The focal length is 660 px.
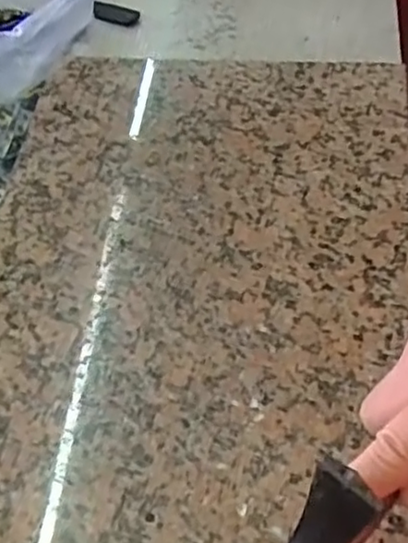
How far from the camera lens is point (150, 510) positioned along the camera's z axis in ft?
1.178

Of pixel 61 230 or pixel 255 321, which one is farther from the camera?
pixel 61 230

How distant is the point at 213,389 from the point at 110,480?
3.04 inches

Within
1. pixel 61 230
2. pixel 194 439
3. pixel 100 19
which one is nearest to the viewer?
pixel 194 439

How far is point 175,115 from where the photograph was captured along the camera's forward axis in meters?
0.522

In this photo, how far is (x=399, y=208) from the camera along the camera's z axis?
0.458 m

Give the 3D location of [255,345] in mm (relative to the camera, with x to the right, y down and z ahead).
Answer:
(31, 45, 407)

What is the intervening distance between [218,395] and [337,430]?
0.230 ft

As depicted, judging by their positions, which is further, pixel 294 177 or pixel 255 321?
pixel 294 177

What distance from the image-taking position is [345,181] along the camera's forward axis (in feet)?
1.559

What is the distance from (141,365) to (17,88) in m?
0.274

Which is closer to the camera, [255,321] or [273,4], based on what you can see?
[255,321]

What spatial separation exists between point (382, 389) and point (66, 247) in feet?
0.789

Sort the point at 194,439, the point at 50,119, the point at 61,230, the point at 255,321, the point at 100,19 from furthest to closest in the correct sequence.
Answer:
the point at 100,19 → the point at 50,119 → the point at 61,230 → the point at 255,321 → the point at 194,439

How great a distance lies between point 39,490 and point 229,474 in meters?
0.105

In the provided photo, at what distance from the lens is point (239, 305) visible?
42.2cm

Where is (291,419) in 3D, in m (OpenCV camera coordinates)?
(0.049, 0.083, 0.381)

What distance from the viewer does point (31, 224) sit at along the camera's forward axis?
1.540 feet

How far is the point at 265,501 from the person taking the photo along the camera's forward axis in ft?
1.175

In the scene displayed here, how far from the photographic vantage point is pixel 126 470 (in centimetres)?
37.1

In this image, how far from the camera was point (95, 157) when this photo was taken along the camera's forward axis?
0.501 meters

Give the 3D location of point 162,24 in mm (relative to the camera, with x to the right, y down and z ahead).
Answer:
(-42, -245, 640)

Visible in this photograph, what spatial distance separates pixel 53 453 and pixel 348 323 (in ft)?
0.628
